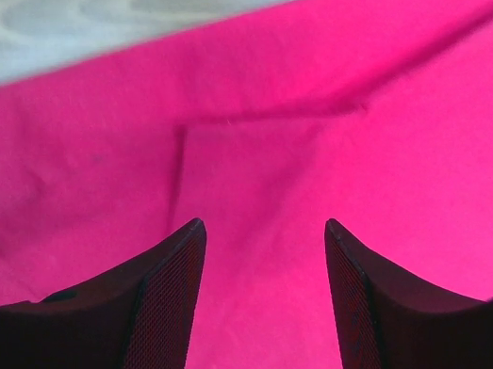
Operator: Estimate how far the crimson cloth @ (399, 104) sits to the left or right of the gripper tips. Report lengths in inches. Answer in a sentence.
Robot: Centering the tool tip on the crimson cloth @ (399, 104) calls for a sideways translation of 3.4 in to the right.
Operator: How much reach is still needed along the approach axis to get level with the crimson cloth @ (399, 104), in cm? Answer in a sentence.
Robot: The remaining forward travel before the fingers are even with the crimson cloth @ (399, 104) is 11.2 cm.
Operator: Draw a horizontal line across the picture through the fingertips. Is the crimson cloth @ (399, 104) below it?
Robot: No.
